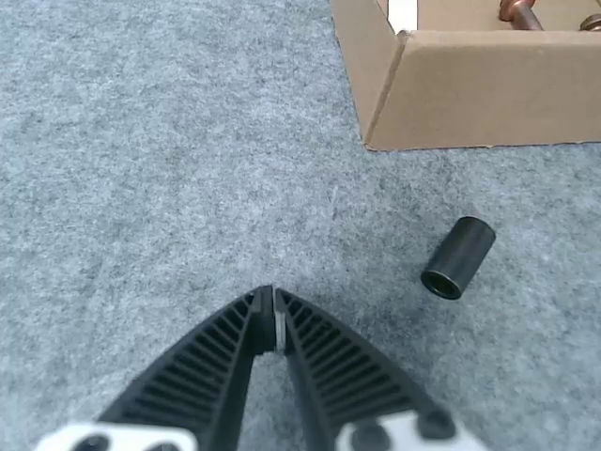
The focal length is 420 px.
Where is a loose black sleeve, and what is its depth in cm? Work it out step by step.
Location: (458, 257)
Edge pixels: (435, 294), (481, 220)
Apparent size = √((481 - 435)² + (294 - 220)²) = 87 px
Actual size ≈ 3.8 cm
Depth = focal length × actual size / apparent size = 420 × 3.8 / 87 = 18.3 cm
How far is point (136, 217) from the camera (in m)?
0.187
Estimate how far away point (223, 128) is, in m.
0.213
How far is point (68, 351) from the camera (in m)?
0.160
